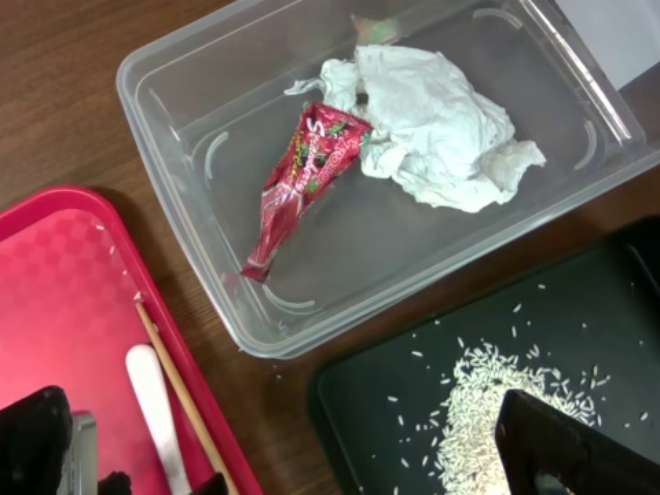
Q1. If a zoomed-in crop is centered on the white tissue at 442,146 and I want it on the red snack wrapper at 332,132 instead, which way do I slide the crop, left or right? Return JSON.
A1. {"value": "left"}

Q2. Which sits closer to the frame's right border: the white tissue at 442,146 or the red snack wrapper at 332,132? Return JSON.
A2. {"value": "the white tissue"}

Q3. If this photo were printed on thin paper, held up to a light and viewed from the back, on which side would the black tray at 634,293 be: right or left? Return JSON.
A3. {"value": "left"}

